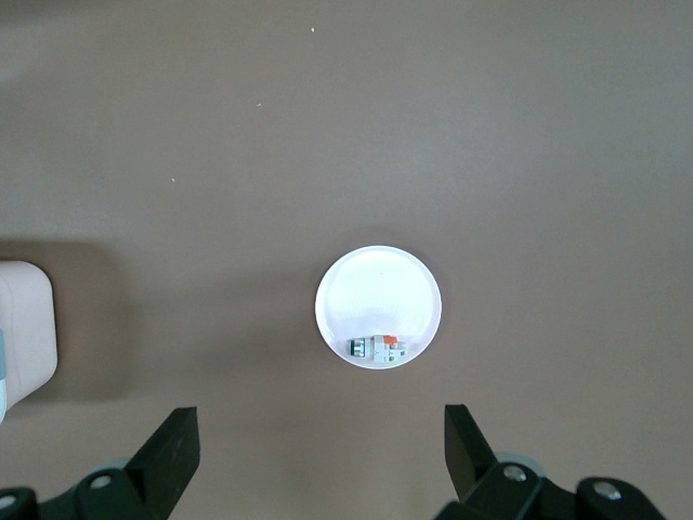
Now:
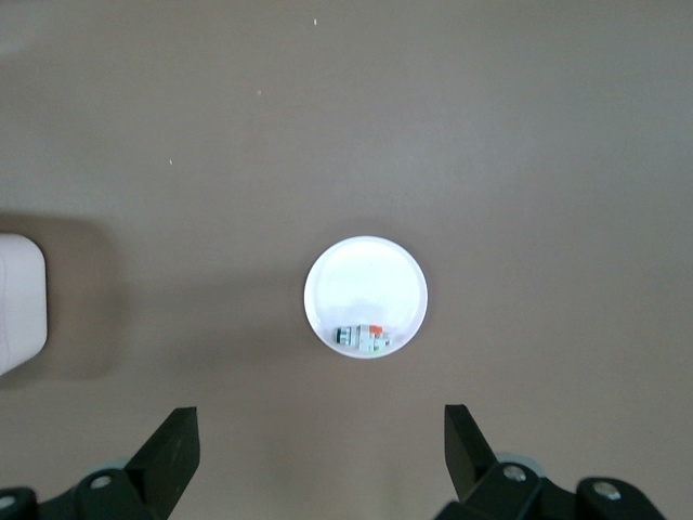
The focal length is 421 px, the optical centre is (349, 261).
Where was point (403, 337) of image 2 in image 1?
[418, 346]
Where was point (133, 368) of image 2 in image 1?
[146, 390]
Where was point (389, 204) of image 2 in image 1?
[397, 211]
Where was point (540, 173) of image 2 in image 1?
[551, 172]
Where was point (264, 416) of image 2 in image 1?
[281, 432]
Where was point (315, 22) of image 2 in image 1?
[313, 30]
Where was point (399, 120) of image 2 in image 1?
[403, 125]
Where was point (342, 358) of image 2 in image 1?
[357, 369]
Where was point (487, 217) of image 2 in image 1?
[499, 219]
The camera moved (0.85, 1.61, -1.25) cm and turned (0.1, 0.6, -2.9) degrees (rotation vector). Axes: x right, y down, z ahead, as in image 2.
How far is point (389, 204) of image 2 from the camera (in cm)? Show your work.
Same point in image 1: (397, 211)
Lens distortion: small
Corrected for the turn = (397, 211) rotated by (-0.1, -0.6, 2.9) degrees = (395, 214)
Parallax in y = 214 − 204 = 10 px
Pixels from centre = 214 − 261 = -47 px
Depth = (focal length × move down − pixels from centre × move ahead) ÷ parallax = (421 × 1.61 − (-47) × (-1.25)) ÷ 10 = (677.81 − 58.75) ÷ 10 = 619.06 ÷ 10 = 61.9 cm
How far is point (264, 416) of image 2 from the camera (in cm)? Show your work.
Same point in image 1: (281, 432)
Lens distortion: small
Corrected for the turn = (281, 432) rotated by (-0.1, -0.6, 2.9) degrees = (268, 429)
Parallax in y = 429 − 416 = 13 px
Pixels from centre = 429 − 261 = 168 px
Depth = (focal length × move down − pixels from centre × move ahead) ÷ parallax = (421 × 1.61 − 168 × (-1.25)) ÷ 13 = (677.81 − (-210)) ÷ 13 = 887.81 ÷ 13 = 68.3 cm
